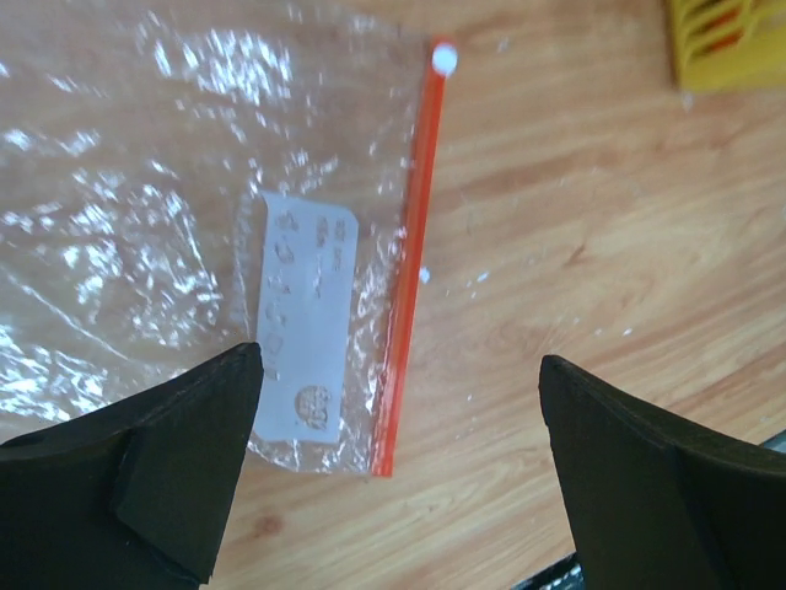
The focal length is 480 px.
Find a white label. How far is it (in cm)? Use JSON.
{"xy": [312, 236], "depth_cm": 27.7}
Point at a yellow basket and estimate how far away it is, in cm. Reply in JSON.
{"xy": [730, 42], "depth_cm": 30.6}
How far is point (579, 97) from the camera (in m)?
0.331
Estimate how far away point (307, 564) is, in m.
0.283
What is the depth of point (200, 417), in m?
0.106
